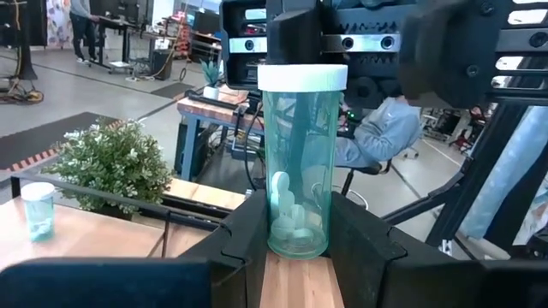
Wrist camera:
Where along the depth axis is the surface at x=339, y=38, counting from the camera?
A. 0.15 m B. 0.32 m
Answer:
A. 0.15 m
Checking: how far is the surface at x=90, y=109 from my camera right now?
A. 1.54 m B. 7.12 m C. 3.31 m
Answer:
C. 3.31 m
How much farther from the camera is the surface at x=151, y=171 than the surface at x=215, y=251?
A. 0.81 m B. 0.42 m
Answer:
B. 0.42 m
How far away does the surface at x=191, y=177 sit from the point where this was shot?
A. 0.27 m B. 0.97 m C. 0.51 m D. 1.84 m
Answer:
D. 1.84 m
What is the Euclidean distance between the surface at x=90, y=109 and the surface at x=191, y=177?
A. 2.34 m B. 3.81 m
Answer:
A. 2.34 m
